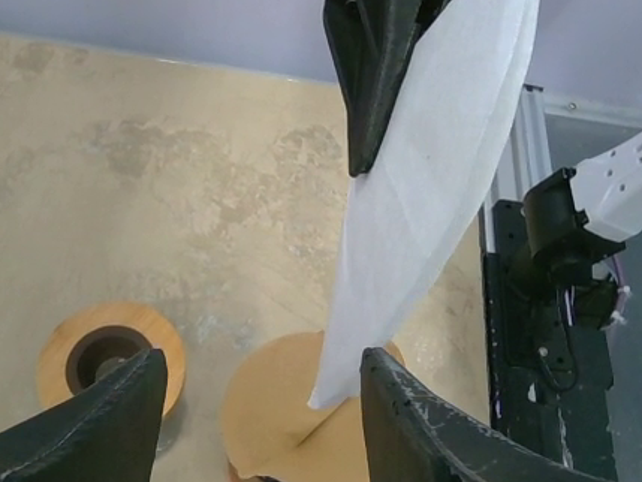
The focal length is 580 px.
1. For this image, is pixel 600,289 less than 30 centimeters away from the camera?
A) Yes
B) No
B)
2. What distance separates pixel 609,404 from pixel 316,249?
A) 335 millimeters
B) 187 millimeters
A)
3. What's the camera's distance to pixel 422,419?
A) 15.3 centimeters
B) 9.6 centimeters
B)
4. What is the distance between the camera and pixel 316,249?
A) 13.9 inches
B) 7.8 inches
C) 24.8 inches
C)
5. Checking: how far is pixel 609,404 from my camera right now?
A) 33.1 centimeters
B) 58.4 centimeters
B)
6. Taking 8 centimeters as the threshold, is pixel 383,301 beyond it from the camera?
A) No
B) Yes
B)
